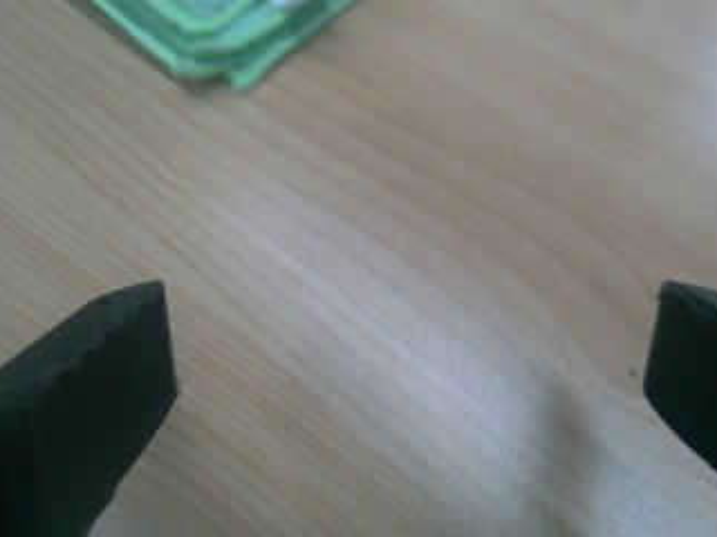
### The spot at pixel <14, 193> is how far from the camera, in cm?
15.2 centimetres.

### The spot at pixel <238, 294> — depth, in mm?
133 millimetres.

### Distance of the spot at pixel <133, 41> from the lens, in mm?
183 millimetres.

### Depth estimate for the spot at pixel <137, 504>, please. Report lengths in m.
0.110 metres.

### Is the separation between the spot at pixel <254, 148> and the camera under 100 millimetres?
No.

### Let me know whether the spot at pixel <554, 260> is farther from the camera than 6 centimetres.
Yes.

